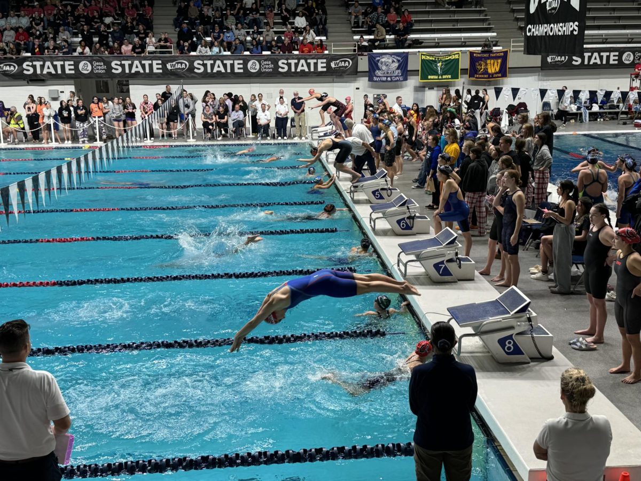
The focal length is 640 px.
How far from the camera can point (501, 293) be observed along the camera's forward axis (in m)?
6.97

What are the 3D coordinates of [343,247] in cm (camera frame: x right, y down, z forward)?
(34, 10, 955)

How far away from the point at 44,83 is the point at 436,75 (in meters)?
14.2

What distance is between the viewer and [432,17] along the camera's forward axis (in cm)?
2678

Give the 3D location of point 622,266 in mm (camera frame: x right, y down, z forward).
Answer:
(2236, 196, 4738)

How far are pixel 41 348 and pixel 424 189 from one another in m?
8.38

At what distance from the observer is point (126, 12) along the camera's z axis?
2503 cm

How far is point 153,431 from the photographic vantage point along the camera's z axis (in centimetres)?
509

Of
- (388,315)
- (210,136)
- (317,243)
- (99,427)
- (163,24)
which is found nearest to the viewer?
(99,427)

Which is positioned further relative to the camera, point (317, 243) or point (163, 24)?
point (163, 24)

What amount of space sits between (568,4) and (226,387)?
6.27 meters

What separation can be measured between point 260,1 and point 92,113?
10163 millimetres

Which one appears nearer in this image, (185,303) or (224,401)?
(224,401)

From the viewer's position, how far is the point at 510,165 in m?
7.05

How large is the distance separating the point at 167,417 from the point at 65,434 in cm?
211

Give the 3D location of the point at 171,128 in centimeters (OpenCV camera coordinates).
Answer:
(-516, -388, 2216)

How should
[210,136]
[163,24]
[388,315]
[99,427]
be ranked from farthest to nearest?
[163,24], [210,136], [388,315], [99,427]

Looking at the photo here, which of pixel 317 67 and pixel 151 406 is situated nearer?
pixel 151 406

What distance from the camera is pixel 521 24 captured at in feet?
86.4

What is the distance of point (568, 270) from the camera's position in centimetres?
685

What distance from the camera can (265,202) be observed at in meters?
12.6

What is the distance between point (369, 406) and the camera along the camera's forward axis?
5312 mm

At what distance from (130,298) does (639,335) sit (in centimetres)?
567
